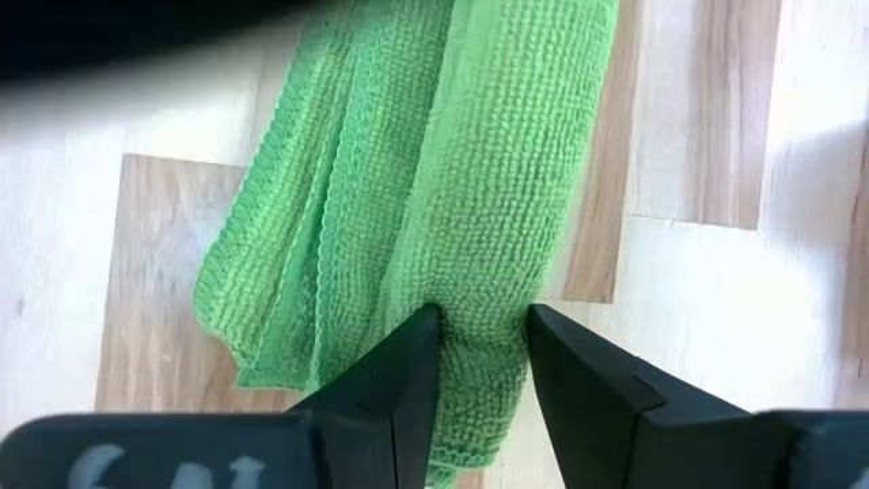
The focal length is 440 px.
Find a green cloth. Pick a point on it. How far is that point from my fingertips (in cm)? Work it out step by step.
Where the fingertips would meet: at (479, 326), depth ≈ 11.0 cm
Green cloth: at (405, 194), depth ≈ 11.1 cm
Forward = object depth - fingertip depth = 11.1 - 11.0 = 0.1 cm
Right of the fingertips ≈ -1.8 cm
Down from the fingertips ≈ -3.3 cm
Straight-line distance = √(forward² + right² + down²) = √(0.1² + (-1.8)² + (-3.3)²) = 3.8 cm
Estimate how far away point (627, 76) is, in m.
0.118
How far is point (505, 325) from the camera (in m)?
0.104
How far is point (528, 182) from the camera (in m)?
0.100
